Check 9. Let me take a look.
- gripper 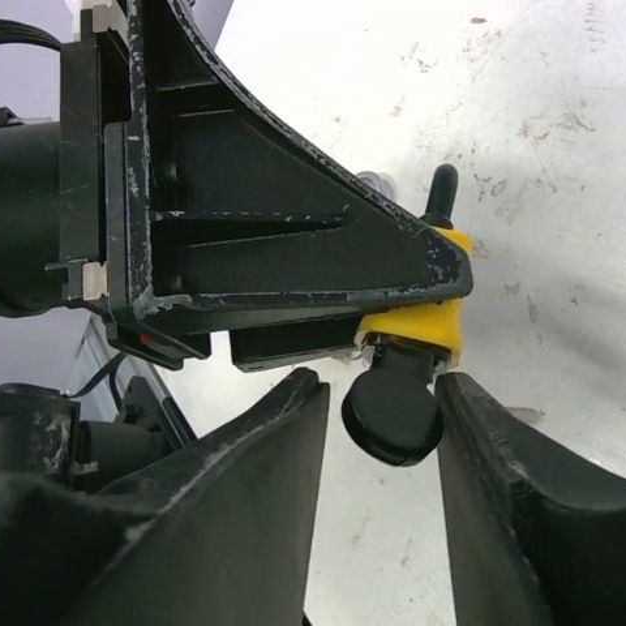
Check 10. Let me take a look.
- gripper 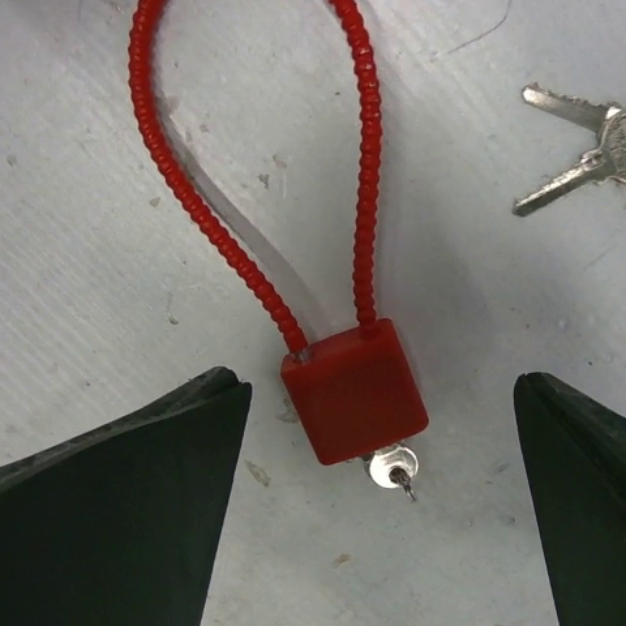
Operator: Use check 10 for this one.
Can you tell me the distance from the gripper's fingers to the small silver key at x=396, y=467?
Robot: I estimate 0.044 metres.
